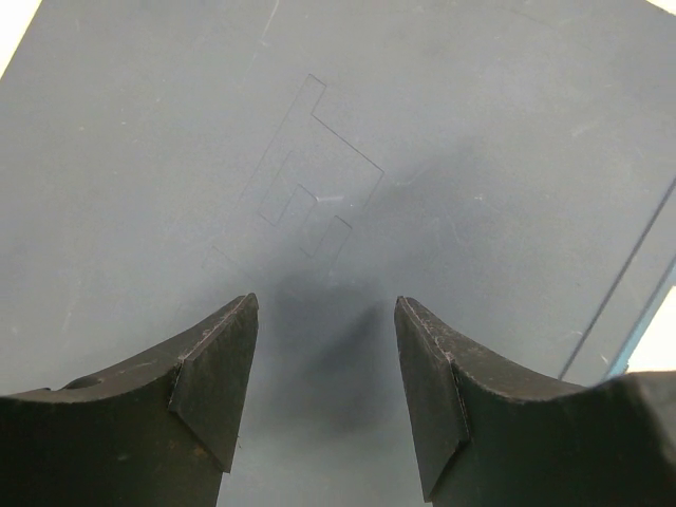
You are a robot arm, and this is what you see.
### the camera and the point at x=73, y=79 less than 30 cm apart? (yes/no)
yes

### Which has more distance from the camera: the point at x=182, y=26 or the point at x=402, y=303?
the point at x=182, y=26

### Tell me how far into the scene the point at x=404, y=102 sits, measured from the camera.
about 17.0 cm

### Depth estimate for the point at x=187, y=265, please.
about 17.5 cm

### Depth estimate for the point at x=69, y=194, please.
about 17.7 cm

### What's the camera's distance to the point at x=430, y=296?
about 17.0 cm

